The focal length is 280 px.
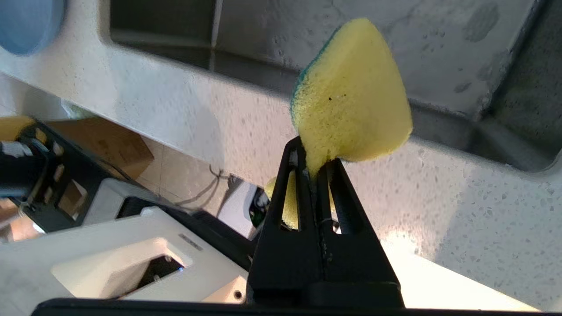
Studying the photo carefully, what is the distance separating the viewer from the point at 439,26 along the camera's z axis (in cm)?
39.2

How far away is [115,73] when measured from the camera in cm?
37.2

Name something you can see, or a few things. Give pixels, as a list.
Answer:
- sponge (351,97)

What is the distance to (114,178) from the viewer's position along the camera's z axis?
45.3 cm

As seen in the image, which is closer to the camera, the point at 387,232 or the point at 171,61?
the point at 387,232

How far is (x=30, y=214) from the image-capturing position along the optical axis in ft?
1.618

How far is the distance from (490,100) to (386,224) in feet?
0.866

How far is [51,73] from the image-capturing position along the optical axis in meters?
0.428

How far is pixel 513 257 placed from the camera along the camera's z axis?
0.225 meters

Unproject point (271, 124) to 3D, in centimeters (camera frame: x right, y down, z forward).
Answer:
(-1.0, -3.5, 29.3)

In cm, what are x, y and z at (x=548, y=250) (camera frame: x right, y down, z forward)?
(20.5, 7.1, 21.5)

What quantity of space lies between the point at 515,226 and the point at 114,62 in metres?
0.465

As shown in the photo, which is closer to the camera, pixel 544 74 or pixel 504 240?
pixel 504 240

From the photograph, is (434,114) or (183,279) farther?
(434,114)

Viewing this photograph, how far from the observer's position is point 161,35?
0.448 m

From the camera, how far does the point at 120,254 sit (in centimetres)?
31.2

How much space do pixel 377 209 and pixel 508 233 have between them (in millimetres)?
101

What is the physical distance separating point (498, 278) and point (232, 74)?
0.327m
